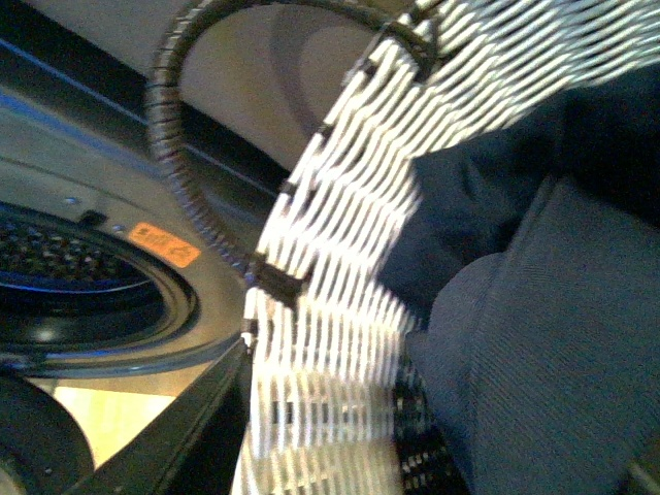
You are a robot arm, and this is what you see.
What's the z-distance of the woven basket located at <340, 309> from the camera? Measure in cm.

roughly 23.1 centimetres

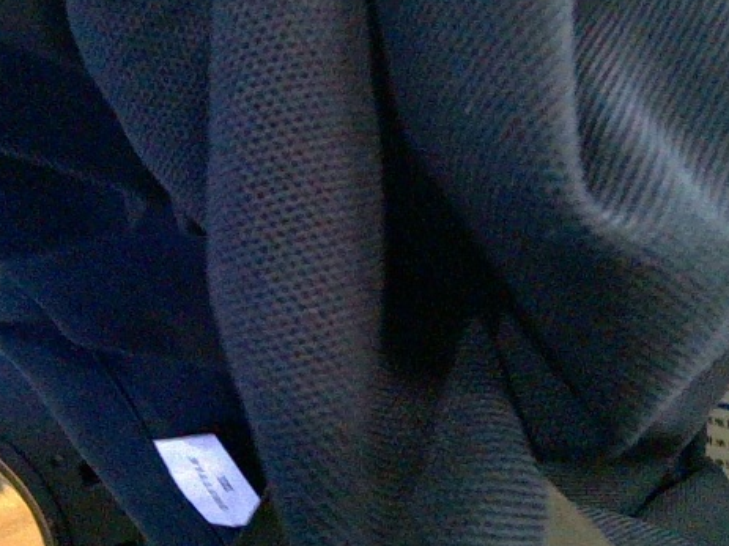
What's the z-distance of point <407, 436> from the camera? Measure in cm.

roughly 6.6 centimetres

